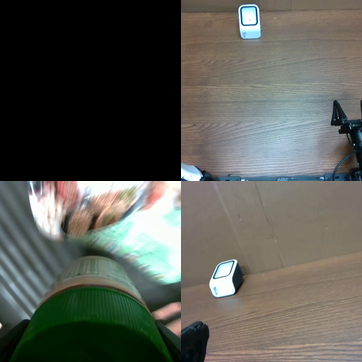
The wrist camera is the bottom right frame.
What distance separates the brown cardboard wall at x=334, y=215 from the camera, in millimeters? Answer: The camera is 524 mm from the brown cardboard wall at x=334, y=215.
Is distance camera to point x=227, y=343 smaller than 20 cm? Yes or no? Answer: No
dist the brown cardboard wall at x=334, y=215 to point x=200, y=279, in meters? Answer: About 0.657 m apart.
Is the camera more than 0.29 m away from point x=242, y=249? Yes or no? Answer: Yes
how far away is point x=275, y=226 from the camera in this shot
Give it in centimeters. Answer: 59.6 cm.
